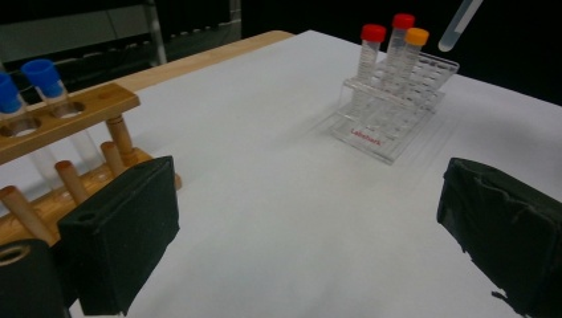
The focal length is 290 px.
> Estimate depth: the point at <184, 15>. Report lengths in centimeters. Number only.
218
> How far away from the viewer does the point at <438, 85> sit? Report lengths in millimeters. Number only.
318
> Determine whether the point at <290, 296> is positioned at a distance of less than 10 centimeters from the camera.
nope
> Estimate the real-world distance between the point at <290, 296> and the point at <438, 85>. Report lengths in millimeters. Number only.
272
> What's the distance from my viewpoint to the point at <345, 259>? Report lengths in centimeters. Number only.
23
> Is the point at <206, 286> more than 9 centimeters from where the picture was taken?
yep
